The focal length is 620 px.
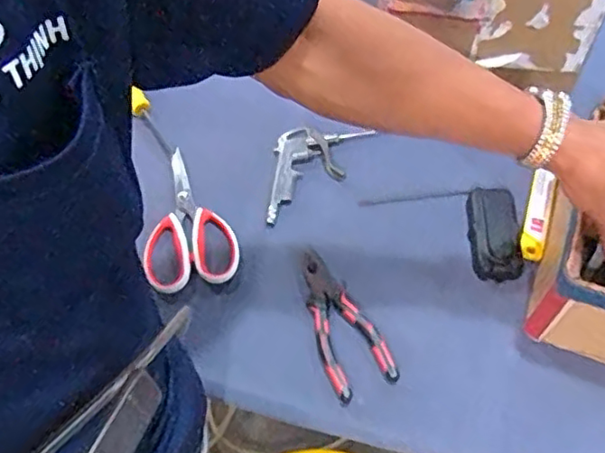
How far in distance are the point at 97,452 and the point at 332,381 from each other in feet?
1.011

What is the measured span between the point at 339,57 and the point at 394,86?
0.140ft

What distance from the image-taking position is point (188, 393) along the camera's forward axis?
51.8cm

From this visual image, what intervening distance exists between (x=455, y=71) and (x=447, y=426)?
12.76 inches

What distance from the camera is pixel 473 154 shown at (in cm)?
72.2

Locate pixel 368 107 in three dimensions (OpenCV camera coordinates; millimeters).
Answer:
(45, -81, 425)

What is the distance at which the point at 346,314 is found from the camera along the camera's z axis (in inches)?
24.82

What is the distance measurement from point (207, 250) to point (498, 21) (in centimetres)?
40.7

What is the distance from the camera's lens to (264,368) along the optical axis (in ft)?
2.007

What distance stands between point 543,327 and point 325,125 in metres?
0.342

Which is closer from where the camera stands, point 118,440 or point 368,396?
point 118,440

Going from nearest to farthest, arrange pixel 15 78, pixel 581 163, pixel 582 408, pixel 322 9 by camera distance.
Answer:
pixel 15 78 < pixel 322 9 < pixel 581 163 < pixel 582 408

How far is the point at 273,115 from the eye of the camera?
2.587 feet

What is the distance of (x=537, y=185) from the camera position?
2.271 ft

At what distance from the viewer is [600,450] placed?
0.545 metres

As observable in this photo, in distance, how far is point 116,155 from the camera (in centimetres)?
31.2

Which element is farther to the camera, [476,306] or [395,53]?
[476,306]

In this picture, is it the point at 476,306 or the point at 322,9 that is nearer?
the point at 322,9

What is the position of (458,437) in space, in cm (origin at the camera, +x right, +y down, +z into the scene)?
(14.2, 19.3, 56.9)

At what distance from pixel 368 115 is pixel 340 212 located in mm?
286

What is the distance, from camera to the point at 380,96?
423mm

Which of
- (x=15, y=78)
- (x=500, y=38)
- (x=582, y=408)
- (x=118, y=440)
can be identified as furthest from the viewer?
(x=500, y=38)

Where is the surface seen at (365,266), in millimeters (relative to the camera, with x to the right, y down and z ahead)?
(67, 43, 668)
